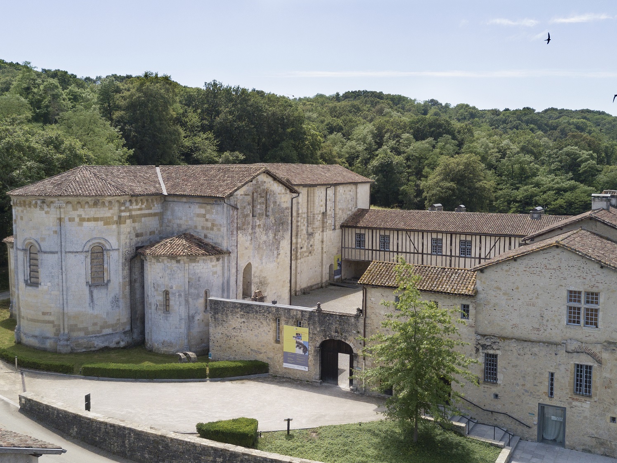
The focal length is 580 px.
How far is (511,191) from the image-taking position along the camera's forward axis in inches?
3081

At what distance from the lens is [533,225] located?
4430cm

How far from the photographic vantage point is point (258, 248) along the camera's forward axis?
3733cm

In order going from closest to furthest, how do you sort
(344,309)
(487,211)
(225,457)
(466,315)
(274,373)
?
(225,457) → (466,315) → (274,373) → (344,309) → (487,211)

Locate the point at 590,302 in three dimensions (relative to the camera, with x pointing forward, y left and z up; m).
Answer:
(23.12, -11.42, -2.86)

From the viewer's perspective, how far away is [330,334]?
2815 centimetres

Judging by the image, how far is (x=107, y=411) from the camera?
82.9 ft

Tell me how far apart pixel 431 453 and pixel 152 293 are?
18.1m

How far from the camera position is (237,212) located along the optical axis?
34.6 m

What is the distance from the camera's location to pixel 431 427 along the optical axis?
23.3m

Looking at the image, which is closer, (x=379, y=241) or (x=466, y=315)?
(x=466, y=315)

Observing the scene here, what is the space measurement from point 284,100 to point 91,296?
5118 cm

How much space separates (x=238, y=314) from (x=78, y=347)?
9560mm

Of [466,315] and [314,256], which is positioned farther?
[314,256]

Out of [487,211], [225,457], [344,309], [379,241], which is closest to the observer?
[225,457]

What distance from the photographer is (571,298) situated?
923 inches

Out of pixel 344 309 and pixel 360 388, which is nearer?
pixel 360 388

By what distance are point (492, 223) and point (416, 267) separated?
20347mm

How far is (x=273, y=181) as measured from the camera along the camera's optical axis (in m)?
38.3

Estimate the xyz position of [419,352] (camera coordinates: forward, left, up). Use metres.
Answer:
(22.35, -4.33, -4.71)

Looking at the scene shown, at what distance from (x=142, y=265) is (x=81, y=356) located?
6058 millimetres

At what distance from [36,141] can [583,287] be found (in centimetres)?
3896

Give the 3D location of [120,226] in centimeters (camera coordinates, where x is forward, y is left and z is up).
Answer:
(3334, 1072, 31)
